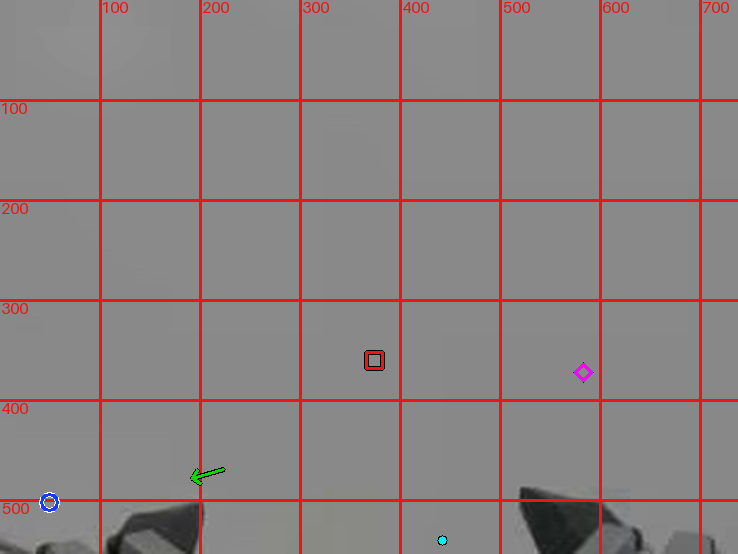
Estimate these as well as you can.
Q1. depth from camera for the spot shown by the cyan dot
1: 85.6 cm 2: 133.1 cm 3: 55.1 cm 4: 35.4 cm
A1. 3: 55.1 cm

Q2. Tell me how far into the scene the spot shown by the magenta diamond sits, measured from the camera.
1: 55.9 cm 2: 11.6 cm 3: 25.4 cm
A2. 1: 55.9 cm

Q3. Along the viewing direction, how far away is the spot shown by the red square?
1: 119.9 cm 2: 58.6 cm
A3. 2: 58.6 cm

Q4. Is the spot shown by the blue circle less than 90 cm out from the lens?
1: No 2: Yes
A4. 2: Yes

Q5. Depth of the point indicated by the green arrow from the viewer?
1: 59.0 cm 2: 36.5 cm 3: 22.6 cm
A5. 1: 59.0 cm

